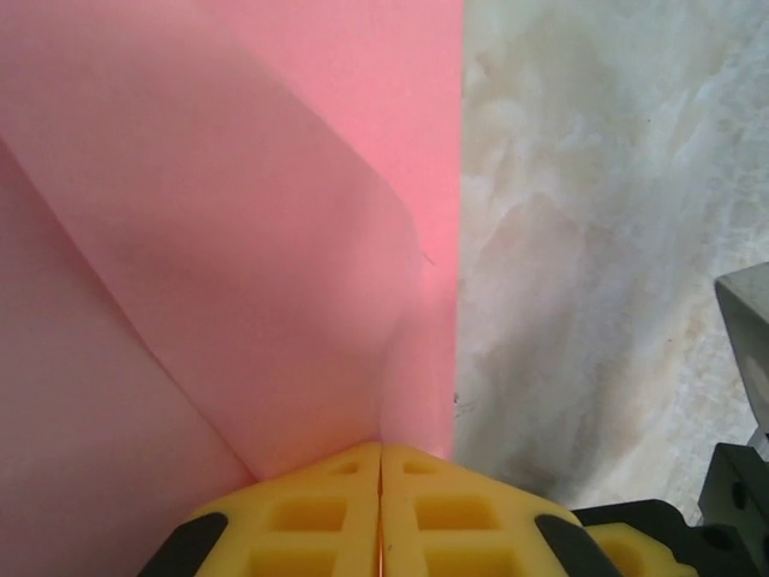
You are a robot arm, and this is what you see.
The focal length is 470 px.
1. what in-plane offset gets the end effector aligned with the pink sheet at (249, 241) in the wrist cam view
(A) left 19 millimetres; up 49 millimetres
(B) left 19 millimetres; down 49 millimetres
A
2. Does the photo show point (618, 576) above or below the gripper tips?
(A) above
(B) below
B
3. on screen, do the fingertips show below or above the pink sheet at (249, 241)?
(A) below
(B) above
A
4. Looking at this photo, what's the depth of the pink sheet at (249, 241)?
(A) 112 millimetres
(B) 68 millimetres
B
